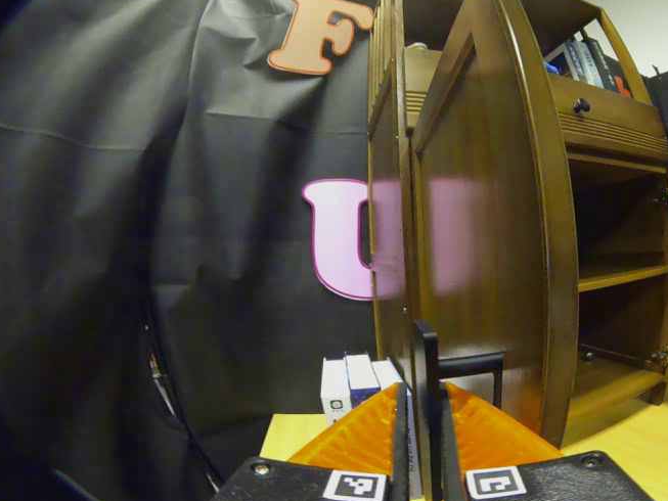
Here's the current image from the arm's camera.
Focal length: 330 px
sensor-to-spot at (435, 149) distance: 0.270 m
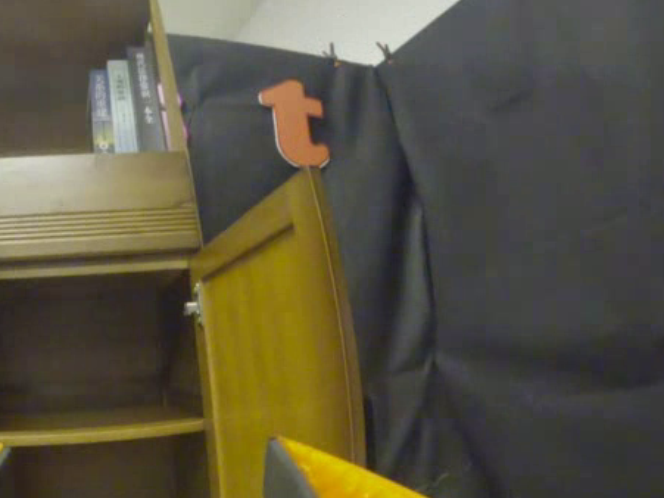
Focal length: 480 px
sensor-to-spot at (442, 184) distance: 1.237 m
